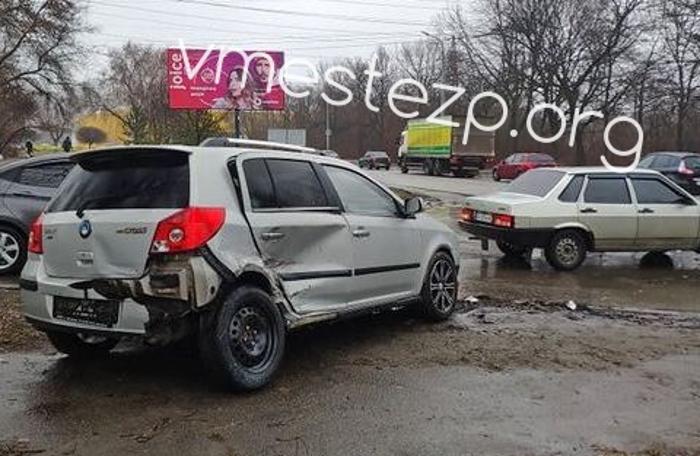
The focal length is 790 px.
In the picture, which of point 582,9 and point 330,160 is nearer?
point 330,160

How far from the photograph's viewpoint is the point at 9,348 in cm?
641

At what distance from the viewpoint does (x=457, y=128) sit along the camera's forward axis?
45.0 m

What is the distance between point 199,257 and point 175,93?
3613cm

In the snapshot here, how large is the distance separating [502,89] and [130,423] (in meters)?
50.7

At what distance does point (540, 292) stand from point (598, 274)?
2012 millimetres

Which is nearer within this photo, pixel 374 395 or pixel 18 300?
pixel 374 395

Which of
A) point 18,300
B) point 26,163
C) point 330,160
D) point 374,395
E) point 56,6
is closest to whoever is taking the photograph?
point 374,395

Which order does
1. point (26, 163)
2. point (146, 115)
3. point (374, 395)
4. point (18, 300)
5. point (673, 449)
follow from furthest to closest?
point (146, 115) > point (26, 163) > point (18, 300) > point (374, 395) > point (673, 449)

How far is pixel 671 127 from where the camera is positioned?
181 ft

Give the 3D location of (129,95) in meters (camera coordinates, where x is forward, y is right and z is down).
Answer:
(55.55, -15.48, -9.30)

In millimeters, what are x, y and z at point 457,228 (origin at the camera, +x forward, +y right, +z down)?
(17010, 2295, -1)

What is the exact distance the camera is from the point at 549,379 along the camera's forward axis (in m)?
5.85

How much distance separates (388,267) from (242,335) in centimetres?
192

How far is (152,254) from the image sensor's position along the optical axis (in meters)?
5.06

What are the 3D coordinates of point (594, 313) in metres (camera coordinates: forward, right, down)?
(8.40, 2.58, 0.91)

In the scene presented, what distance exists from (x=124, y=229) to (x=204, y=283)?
646 mm

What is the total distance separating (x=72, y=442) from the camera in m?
4.44

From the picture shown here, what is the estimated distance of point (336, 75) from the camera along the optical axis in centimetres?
7928

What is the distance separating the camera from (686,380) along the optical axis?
5.94m

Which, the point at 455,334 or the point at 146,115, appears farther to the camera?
the point at 146,115

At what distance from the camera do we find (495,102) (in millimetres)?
56156

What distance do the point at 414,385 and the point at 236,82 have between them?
37084mm
